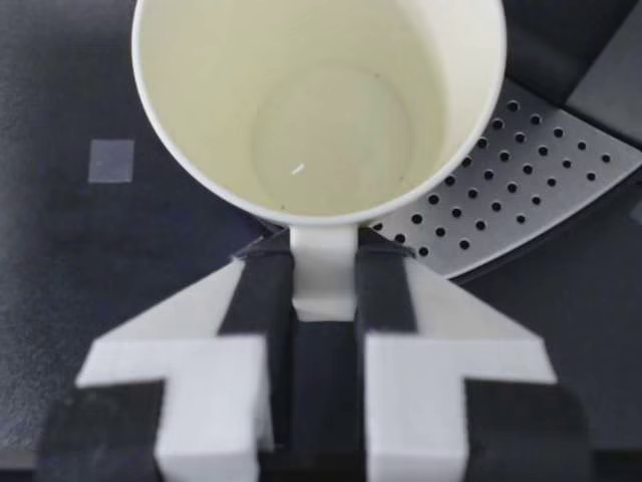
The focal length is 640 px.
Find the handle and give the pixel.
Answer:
(323,267)

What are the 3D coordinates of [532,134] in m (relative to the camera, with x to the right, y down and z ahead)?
(0.076, -0.041, 0.227)

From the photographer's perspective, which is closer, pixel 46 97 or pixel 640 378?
pixel 640 378

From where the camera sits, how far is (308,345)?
254 mm

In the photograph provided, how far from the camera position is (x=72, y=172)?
0.271 m

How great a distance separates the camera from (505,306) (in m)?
0.252

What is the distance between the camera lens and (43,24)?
28.3 cm

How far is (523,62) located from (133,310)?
17.5 cm

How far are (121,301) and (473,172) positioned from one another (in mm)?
148

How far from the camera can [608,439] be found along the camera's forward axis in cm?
24.0

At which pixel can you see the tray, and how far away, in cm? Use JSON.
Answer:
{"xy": [532, 191], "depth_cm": 22.3}

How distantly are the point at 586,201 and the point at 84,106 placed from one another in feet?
0.676

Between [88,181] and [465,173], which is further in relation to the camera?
[88,181]

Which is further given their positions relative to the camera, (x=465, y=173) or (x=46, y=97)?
(x=46, y=97)

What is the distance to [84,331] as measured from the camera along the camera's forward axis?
259 mm

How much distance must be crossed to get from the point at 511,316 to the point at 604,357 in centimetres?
3.8

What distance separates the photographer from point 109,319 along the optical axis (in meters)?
0.259

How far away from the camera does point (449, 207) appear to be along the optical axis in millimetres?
223

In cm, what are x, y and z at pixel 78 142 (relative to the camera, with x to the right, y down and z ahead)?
(-10.2, -4.6, 27.3)
